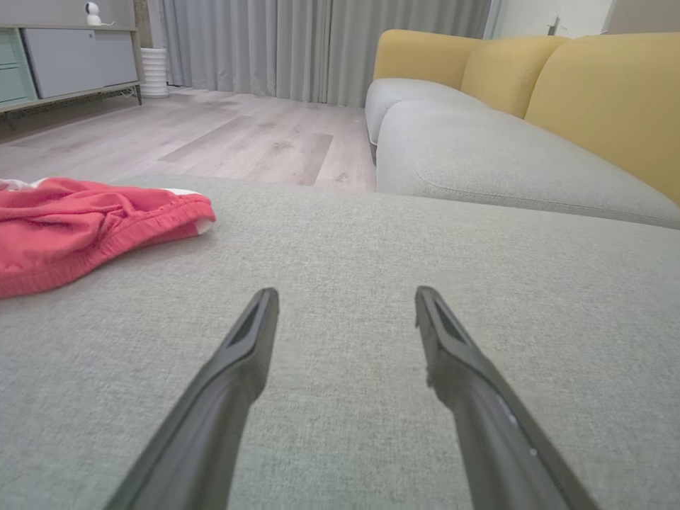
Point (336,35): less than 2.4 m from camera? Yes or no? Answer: no
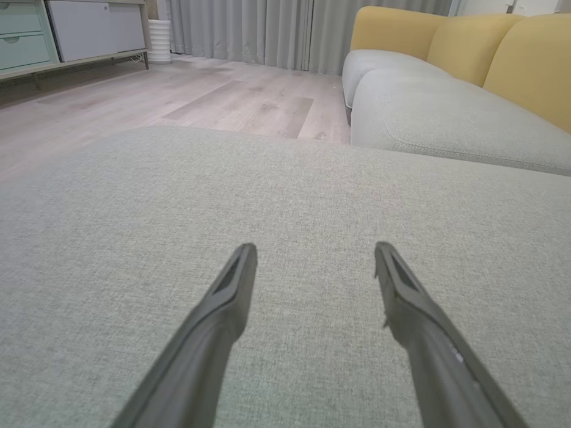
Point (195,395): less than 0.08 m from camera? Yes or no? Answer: yes
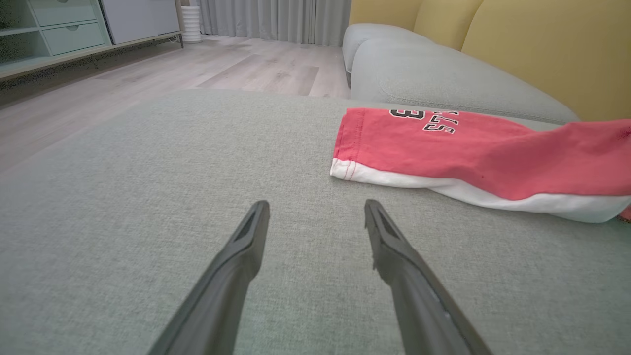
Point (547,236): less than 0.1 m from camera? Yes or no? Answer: no
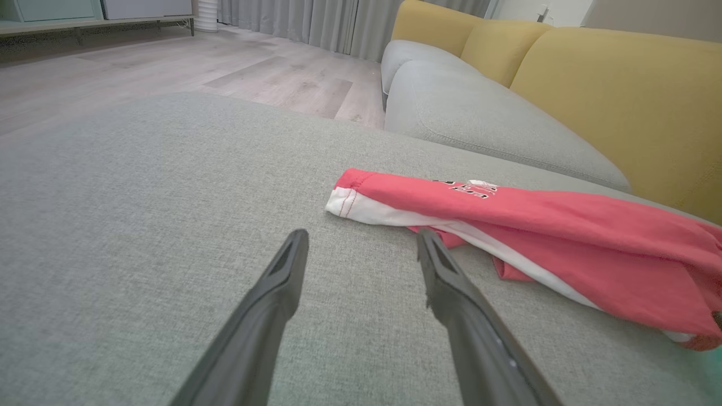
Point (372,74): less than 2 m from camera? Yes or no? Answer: no
